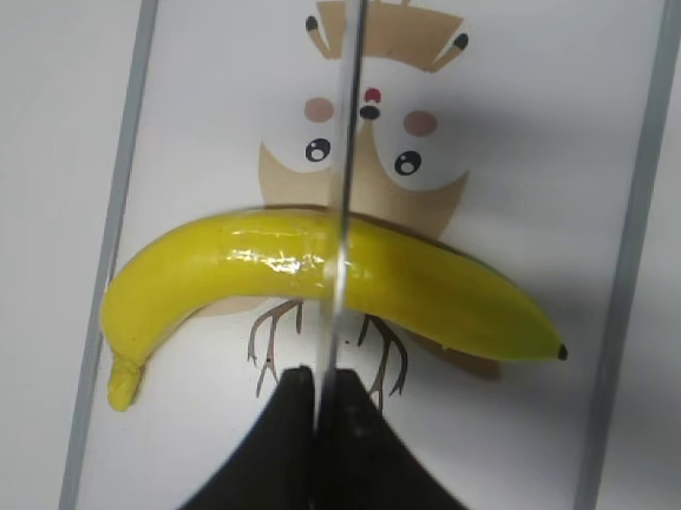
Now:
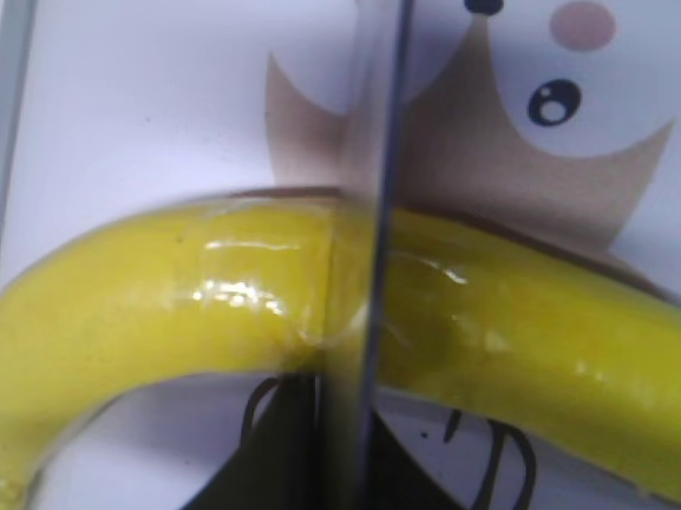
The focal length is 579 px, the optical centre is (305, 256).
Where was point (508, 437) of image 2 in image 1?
[392, 342]
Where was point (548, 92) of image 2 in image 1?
[404, 158]
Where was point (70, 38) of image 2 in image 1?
[163, 138]
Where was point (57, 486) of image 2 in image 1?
[154, 372]
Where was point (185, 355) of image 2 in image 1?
[220, 286]
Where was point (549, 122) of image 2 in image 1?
[405, 173]
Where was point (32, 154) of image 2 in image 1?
[143, 196]
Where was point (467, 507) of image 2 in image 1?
[371, 384]
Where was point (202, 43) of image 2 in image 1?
[229, 138]
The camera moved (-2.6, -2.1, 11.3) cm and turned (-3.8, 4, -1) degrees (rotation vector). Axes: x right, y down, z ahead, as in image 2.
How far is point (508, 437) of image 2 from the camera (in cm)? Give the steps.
Match in image 1: (392, 342)
Lens distortion: small
Without the rotation = (392, 342) rotated by (3.8, -4, 1) degrees = (349, 304)
Parallax in x = 349 - 508 = -159 px
Pixels from centre = 349 - 305 = 44 px
Depth = (focal length * move right - pixels from centre * move ahead) / parallax = (579 * (-2.6) - 44 * 11.3) / (-159) = (-1505.4 - 497.2) / (-159) = -2002.6 / (-159) = 12.6 cm
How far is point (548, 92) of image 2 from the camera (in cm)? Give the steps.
Match in image 1: (404, 158)
Lens distortion: small
Without the rotation = (404, 158) rotated by (3.8, -4, 1) degrees = (366, 121)
Parallax in x = 366 - 548 = -182 px
Pixels from centre = 366 - 305 = 61 px
Depth = (focal length * move right - pixels from centre * move ahead) / parallax = (579 * (-2.6) - 61 * 11.3) / (-182) = (-1505.4 - 689.3) / (-182) = -2194.7 / (-182) = 12.1 cm
